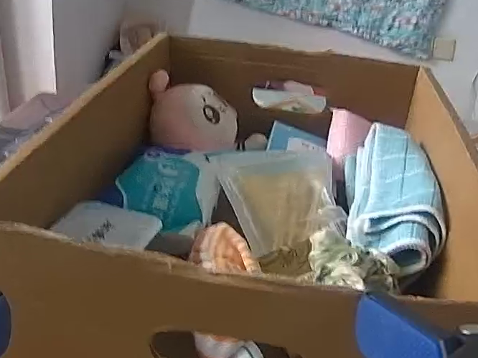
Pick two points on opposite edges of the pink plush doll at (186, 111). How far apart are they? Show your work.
Real size ~ 8.7 cm
Edge pixels: (150, 111), (236, 111)
Size in pixels = 236 - 150 = 86 px
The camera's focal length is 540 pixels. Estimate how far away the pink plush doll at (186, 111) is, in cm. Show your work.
Distance from the camera = focal length * real size / size in pixels = 540 * 8.7 / 86 = 54.6 cm
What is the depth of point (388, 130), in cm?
47.1
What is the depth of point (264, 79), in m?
0.579
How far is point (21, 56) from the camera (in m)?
1.641
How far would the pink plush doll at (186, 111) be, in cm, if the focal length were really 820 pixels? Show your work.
Distance from the camera = focal length * real size / size in pixels = 820 * 8.7 / 86 = 83.0 cm
